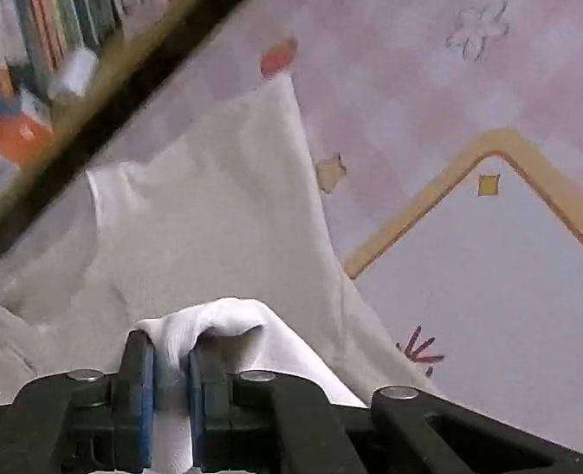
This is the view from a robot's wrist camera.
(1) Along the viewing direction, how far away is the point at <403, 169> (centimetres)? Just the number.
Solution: 35.7
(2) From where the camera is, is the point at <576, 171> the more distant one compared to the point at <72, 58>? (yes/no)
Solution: no
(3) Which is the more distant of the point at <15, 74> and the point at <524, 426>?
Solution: point at <15, 74>
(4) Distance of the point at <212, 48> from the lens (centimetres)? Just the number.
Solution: 56.2
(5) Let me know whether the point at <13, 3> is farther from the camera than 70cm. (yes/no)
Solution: no
